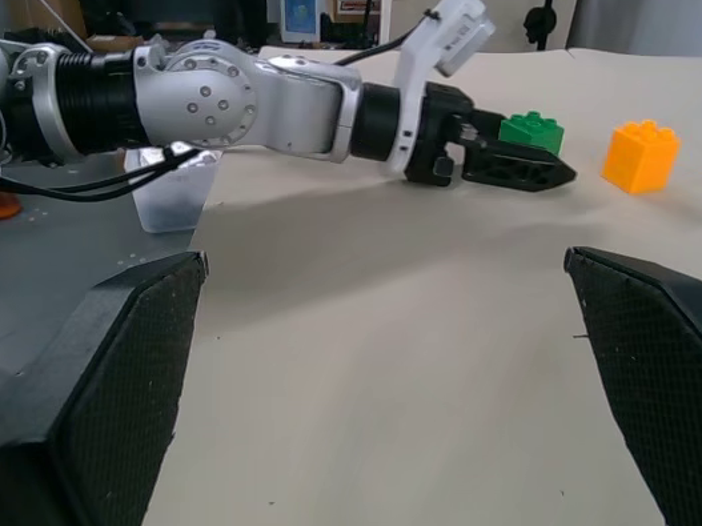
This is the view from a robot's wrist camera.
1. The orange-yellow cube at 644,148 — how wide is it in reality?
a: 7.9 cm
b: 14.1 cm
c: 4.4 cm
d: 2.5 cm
c
